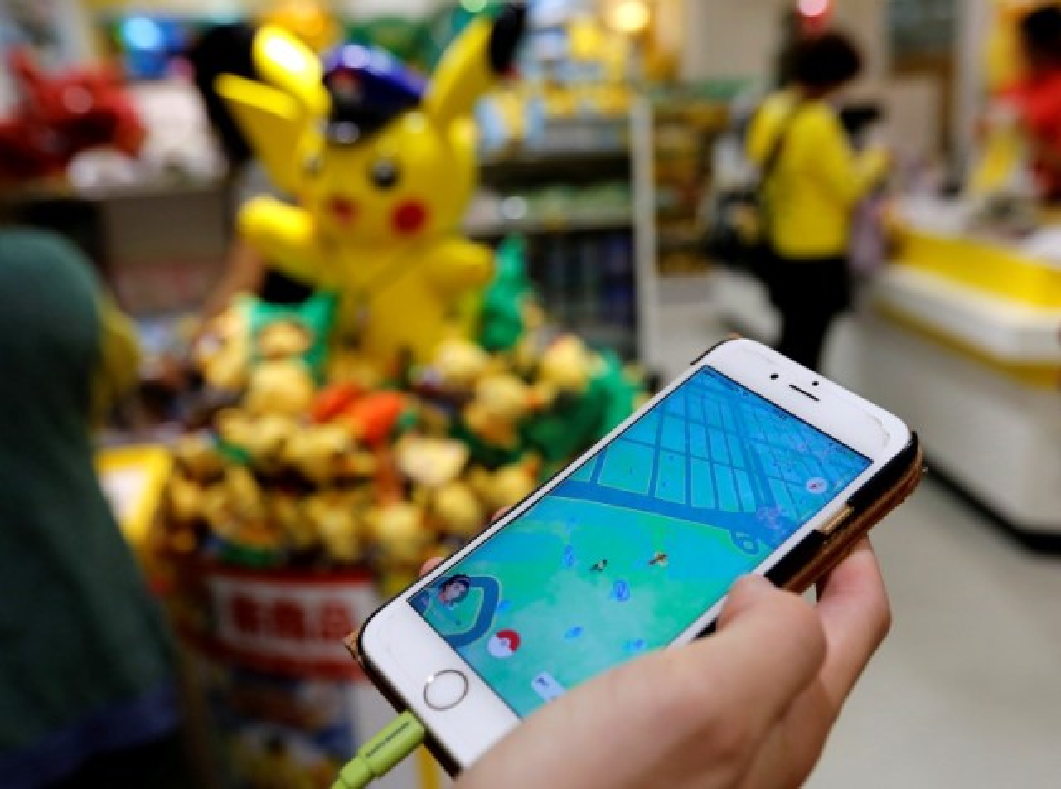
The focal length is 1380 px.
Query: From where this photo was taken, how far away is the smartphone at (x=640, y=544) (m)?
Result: Depth: 0.323 metres.
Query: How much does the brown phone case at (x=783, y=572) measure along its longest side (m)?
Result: Looks like 0.131 metres.
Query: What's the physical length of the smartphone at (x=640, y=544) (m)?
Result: 0.132 metres, roughly.
